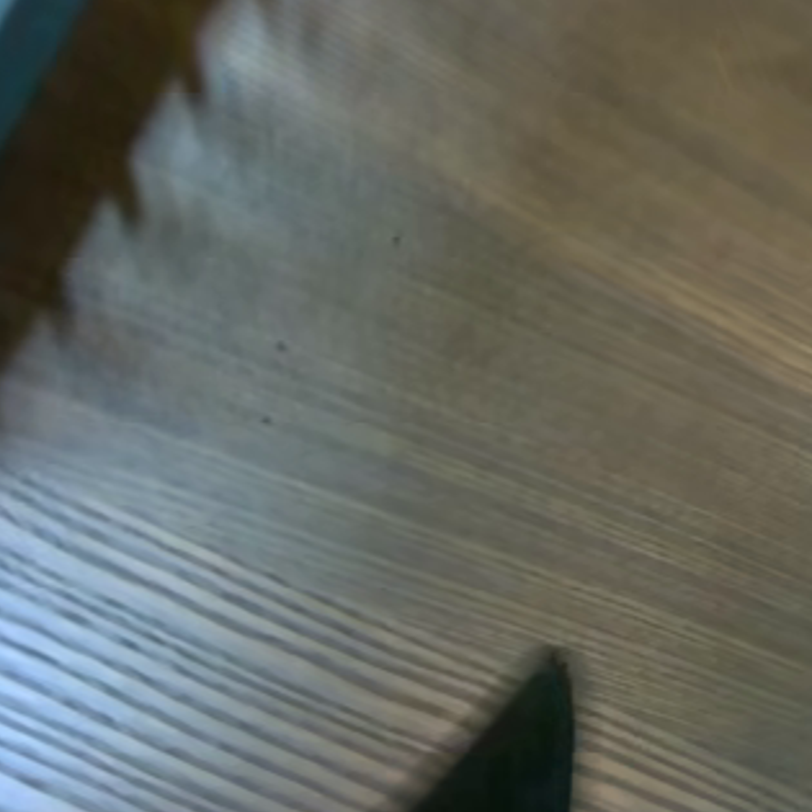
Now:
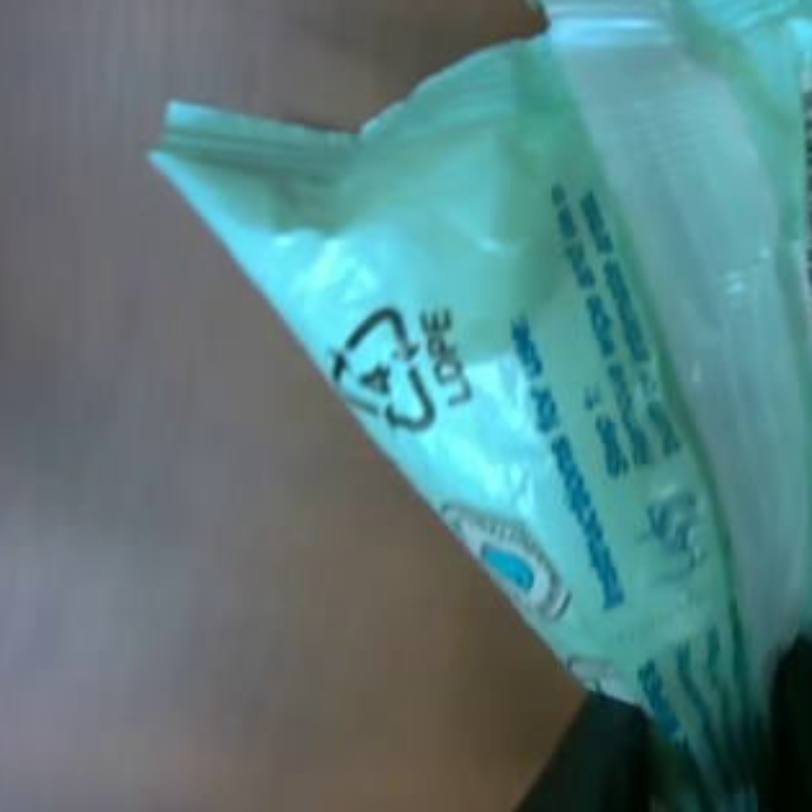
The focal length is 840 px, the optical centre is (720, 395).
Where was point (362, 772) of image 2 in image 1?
[806, 357]
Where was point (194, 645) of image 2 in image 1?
[766, 281]
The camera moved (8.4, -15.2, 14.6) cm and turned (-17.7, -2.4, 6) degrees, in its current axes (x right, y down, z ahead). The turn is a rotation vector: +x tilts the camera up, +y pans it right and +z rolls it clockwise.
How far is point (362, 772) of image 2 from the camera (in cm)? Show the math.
In image 1: (806, 357)
Lens distortion: small
Corrected for the turn = (806, 357) rotated by (17.7, 2.4, -6) degrees = (830, 72)
Disparity in y = 72 - 772 = -700 px
Pixels from centre = 72 - 395 = -323 px
Depth = (focal length * move down - pixels from centre * move ahead) / disparity = (840 * (-15.2) - (-323) * 14.6) / (-700) = (-12768 - (-4715.8)) / (-700) = -8052.2 / (-700) = 11.5 cm
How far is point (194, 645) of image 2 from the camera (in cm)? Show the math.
In image 1: (766, 281)
Lens distortion: small
Corrected for the turn = (766, 281) rotated by (17.7, 2.4, -6) degrees = (780, -12)
Disparity in y = -12 - 645 = -657 px
Pixels from centre = -12 - 395 = -407 px
Depth = (focal length * move down - pixels from centre * move ahead) / disparity = (840 * (-15.2) - (-407) * 14.6) / (-657) = (-12768 - (-5942.2)) / (-657) = -6825.8 / (-657) = 10.4 cm
